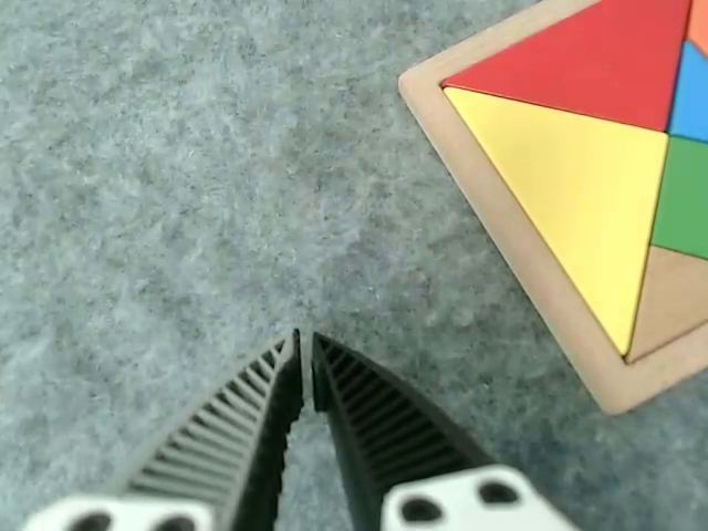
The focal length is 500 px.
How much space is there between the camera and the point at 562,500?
0.440 feet

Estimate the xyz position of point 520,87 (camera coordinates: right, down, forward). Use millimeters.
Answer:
(51, -55, 152)

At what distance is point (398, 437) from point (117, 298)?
0.11 metres

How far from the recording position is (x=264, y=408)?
0.10m

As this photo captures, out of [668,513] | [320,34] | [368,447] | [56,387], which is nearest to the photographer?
[368,447]

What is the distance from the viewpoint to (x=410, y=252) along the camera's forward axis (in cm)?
15.2

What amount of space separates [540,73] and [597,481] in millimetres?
118

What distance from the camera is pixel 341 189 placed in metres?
0.16

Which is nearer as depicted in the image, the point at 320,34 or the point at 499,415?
the point at 499,415

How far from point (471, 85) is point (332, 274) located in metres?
0.07

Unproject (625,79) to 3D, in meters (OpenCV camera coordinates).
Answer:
(0.081, -0.056, 0.150)

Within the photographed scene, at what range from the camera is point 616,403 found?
0.13 meters

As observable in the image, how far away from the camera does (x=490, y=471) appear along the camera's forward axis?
76mm

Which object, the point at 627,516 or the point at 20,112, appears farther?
the point at 20,112

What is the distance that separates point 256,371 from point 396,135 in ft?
0.29

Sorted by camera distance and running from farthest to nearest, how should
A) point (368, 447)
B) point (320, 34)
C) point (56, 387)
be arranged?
1. point (320, 34)
2. point (56, 387)
3. point (368, 447)

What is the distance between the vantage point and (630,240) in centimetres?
13.9

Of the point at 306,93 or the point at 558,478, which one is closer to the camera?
the point at 558,478

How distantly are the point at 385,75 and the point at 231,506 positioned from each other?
0.454 feet

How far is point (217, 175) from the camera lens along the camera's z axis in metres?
0.16

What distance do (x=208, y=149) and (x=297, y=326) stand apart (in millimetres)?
67

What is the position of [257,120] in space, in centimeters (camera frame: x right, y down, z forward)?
(-3.2, -4.9, 16.7)

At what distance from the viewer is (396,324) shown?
14.8cm
